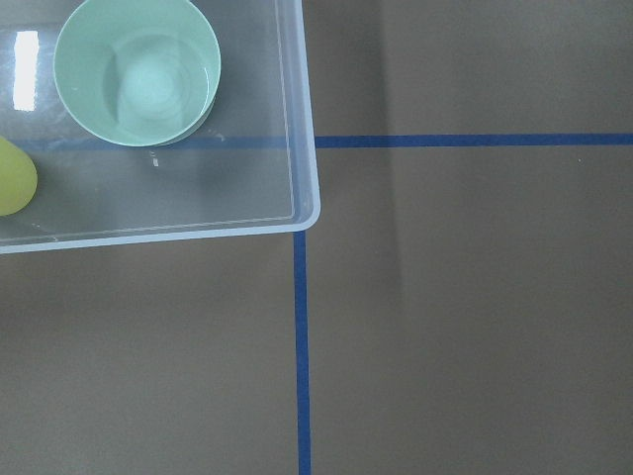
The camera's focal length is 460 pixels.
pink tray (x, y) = can't see any pink tray
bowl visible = yep
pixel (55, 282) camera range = 15 inches
